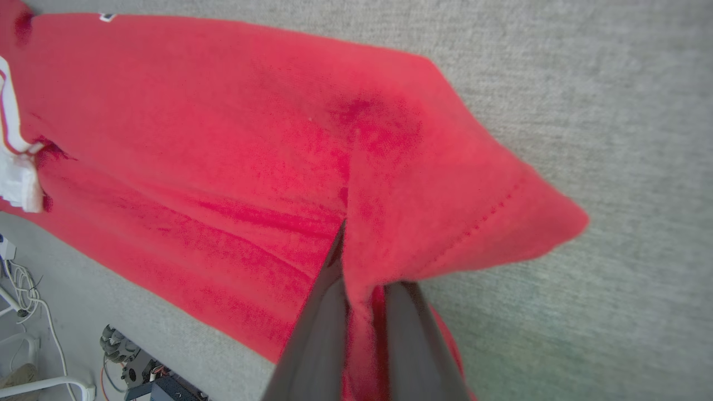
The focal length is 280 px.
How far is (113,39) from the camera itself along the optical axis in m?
0.14

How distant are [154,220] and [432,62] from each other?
0.17 m

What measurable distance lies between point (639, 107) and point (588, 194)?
0.03m

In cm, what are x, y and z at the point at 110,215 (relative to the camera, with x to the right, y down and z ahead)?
(-15.5, 1.0, 16.8)

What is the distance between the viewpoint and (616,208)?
0.242ft

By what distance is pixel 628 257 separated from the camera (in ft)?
0.24

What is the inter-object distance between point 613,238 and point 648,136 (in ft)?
0.10

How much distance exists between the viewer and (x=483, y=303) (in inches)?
3.60

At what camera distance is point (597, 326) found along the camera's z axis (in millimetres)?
79

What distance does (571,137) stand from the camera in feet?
0.25

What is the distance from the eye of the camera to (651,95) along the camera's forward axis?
69 mm

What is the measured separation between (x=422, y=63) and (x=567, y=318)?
9.1 centimetres

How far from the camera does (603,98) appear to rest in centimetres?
7.3

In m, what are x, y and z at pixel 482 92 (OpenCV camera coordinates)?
(0.039, -0.033, 0.083)

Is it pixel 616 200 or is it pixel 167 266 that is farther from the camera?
pixel 167 266

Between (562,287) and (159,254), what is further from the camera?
(159,254)

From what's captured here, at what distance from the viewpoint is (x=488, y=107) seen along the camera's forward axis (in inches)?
3.25

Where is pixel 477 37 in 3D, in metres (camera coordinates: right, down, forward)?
(0.037, -0.050, 0.082)

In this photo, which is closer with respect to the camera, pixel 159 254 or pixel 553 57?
pixel 553 57

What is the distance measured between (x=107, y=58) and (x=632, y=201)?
239mm

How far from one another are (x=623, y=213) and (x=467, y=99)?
0.05m
